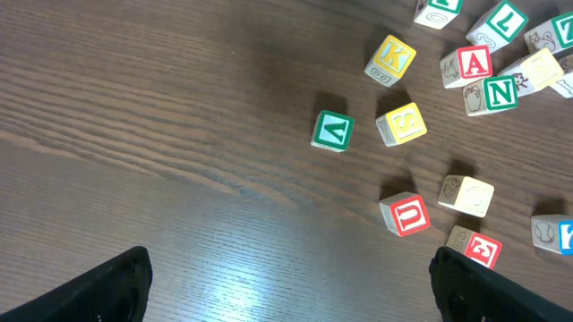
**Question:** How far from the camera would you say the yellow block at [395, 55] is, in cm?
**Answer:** 26.0

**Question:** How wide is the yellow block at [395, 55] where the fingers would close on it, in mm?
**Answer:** 30

